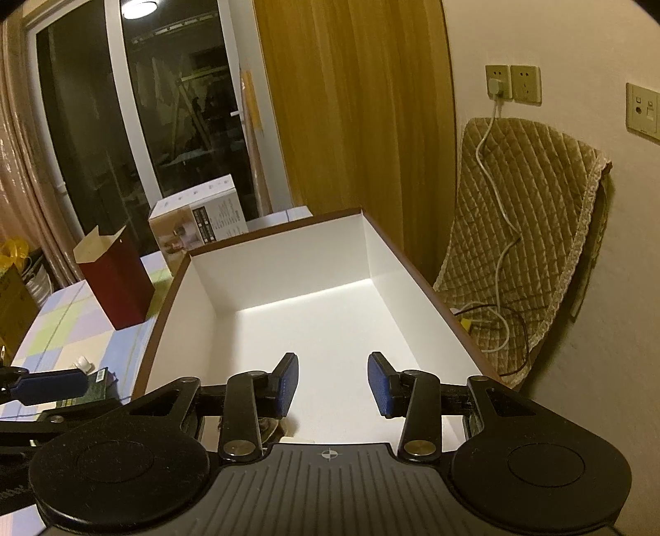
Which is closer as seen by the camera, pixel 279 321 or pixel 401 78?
pixel 279 321

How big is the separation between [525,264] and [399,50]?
1.983 feet

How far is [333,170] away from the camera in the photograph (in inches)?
28.75

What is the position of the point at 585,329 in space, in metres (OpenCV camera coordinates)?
(0.589, 0.100, 0.521)

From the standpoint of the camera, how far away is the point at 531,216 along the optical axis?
53.6cm

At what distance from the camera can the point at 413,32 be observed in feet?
1.891

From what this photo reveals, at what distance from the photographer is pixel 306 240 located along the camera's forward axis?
0.407m

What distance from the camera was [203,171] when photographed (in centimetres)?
164.1

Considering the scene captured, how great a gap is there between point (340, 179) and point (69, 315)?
0.751 metres

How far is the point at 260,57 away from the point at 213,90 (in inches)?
44.32

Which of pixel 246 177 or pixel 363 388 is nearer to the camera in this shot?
pixel 363 388

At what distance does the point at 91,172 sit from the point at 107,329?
5.059 ft

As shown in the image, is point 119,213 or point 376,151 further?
point 119,213

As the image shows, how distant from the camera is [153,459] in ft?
0.154

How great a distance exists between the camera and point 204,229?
1.802 feet

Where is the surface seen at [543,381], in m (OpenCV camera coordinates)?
(0.608, 0.272, 0.688)

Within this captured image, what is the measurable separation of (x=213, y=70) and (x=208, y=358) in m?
1.684

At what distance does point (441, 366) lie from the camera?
9.63 inches

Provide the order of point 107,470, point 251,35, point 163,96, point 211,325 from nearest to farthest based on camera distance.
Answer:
1. point 107,470
2. point 211,325
3. point 251,35
4. point 163,96

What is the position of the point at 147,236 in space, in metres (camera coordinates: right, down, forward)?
(-1.141, -0.310, 1.693)

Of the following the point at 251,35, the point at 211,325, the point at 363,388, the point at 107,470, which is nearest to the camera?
the point at 107,470

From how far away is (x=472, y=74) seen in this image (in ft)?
1.958

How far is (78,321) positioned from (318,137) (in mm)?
691
